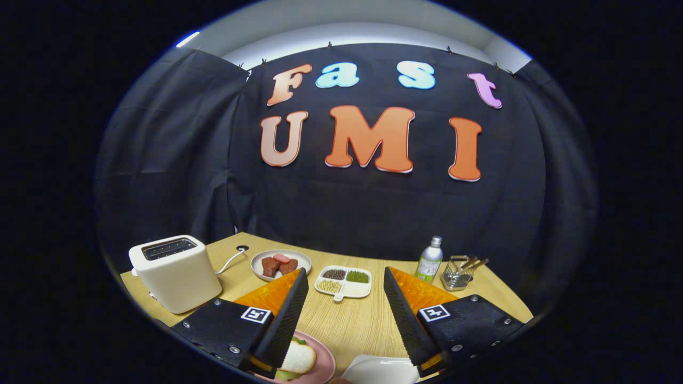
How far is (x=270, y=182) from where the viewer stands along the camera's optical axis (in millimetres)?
888

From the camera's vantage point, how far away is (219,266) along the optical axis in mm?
428

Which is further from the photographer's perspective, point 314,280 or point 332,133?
point 332,133

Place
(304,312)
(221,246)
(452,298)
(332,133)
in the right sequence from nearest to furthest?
1. (452,298)
2. (304,312)
3. (221,246)
4. (332,133)

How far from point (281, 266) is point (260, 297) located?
463 millimetres

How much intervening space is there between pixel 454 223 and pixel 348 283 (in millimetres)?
514

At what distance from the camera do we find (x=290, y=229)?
0.88 metres

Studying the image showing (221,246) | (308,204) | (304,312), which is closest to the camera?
(304,312)

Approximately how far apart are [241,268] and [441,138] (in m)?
0.94

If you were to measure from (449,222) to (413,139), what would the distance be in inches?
16.71

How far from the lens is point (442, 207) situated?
646mm

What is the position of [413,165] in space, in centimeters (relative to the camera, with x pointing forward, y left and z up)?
(66.1, -27.1, 15.4)

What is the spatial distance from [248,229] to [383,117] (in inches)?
42.02

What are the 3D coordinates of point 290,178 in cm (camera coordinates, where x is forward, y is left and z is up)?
(84.1, 28.4, 11.5)

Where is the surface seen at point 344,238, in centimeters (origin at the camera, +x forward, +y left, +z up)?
(78.4, 1.1, -20.6)

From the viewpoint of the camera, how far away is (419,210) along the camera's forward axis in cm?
67.4

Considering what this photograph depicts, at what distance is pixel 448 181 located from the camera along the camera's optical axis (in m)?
0.63

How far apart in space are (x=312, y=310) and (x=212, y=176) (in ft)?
3.36

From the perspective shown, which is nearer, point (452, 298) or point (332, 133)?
point (452, 298)

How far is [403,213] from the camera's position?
2.277 ft

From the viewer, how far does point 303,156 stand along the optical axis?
802 mm

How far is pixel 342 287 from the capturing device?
0.42 m

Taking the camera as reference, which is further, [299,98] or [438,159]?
[299,98]
